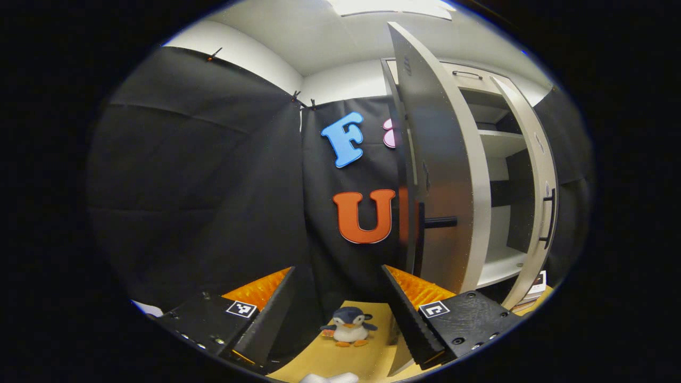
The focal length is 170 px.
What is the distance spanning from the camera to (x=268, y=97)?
671 mm

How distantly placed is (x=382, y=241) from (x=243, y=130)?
0.901 metres

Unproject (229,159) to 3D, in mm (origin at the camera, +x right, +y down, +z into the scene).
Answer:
(-417, -148, 534)

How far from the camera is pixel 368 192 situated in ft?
2.909

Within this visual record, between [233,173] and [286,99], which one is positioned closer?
[233,173]

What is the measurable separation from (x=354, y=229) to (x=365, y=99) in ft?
2.934

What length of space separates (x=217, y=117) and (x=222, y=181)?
0.921 ft

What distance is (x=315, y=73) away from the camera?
143.2 centimetres

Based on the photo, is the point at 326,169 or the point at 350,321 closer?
the point at 350,321

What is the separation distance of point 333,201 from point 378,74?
139.7 cm

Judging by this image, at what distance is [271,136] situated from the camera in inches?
28.28

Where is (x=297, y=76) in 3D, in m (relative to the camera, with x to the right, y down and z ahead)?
(-0.470, -1.497, 1.435)

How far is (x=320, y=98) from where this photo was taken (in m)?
1.350

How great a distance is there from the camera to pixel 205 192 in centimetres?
44.5

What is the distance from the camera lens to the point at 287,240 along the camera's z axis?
0.754m

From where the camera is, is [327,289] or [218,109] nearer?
[218,109]

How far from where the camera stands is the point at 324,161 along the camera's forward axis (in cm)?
95.1

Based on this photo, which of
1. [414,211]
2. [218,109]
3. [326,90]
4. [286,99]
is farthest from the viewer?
[326,90]

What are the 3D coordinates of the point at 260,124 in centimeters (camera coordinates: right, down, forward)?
(-35.8, -36.1, 65.8)

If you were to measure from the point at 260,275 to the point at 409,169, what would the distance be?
710 mm

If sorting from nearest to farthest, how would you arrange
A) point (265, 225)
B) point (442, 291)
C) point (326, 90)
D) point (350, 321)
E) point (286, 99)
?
1. point (442, 291)
2. point (350, 321)
3. point (265, 225)
4. point (286, 99)
5. point (326, 90)

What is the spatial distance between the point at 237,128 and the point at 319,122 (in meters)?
0.560

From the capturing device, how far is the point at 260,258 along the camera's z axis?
61.1cm
